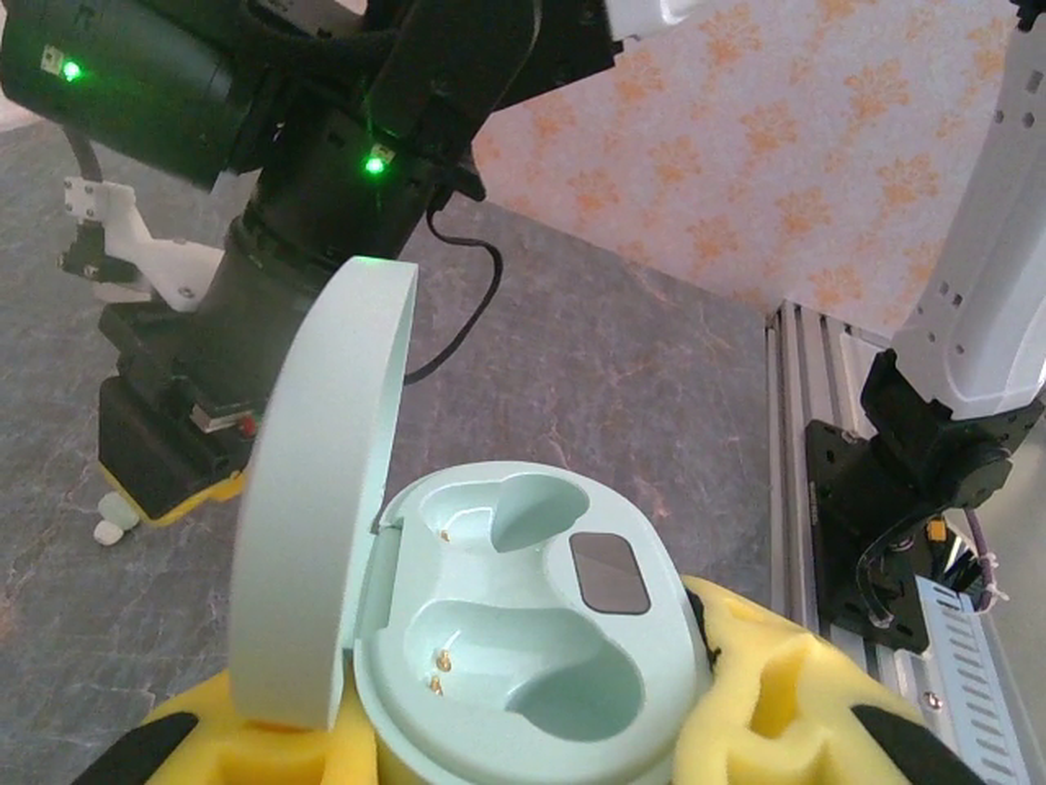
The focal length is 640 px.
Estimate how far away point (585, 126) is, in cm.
67.1
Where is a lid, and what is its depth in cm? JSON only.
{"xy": [317, 470], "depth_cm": 5.7}
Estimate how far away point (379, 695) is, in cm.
6.2
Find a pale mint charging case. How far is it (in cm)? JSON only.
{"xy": [507, 614], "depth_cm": 7.2}
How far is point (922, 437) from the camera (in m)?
0.379
